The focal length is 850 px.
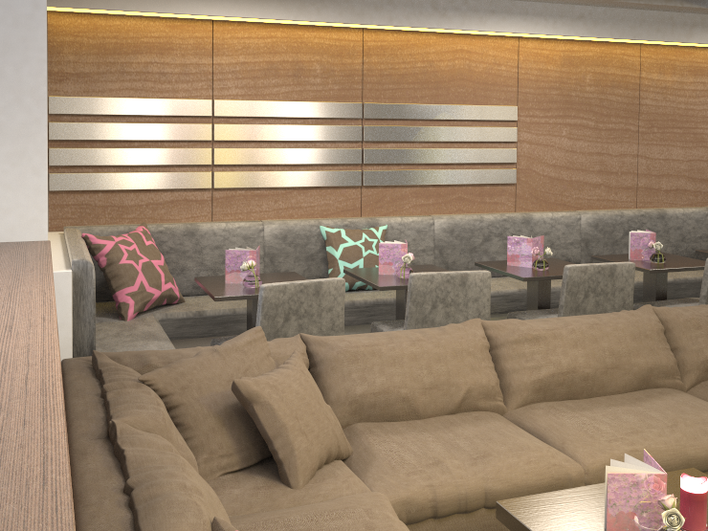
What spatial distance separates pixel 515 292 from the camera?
491 cm

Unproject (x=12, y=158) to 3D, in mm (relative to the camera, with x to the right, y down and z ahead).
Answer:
(-1298, -408, 3212)

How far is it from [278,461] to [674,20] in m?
4.41

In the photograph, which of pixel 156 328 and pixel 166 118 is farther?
pixel 166 118

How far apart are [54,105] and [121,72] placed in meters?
0.39

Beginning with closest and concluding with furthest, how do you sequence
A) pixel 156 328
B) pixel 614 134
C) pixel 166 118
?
pixel 156 328, pixel 166 118, pixel 614 134

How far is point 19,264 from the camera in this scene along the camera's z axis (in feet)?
7.67

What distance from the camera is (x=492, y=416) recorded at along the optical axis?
9.89 feet

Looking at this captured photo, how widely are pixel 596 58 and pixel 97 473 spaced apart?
4.59m

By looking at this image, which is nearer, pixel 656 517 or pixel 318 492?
pixel 656 517

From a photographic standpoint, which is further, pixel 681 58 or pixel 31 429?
pixel 681 58

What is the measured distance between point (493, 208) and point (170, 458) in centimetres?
379

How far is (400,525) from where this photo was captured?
7.29 ft

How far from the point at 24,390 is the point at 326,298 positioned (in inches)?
90.9

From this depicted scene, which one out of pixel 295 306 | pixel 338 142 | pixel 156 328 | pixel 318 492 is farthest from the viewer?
pixel 338 142

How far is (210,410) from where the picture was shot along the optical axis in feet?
8.24

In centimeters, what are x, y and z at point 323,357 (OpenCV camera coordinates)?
(-10, 31, 292)

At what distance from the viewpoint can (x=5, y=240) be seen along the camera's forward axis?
3.25 meters

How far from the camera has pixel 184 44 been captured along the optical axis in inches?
181

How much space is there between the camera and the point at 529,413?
3.04 m

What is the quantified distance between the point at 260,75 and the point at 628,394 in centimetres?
269

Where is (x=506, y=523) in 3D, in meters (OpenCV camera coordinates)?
(0.39, 0.66, 2.27)

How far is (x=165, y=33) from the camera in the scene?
4.55 metres
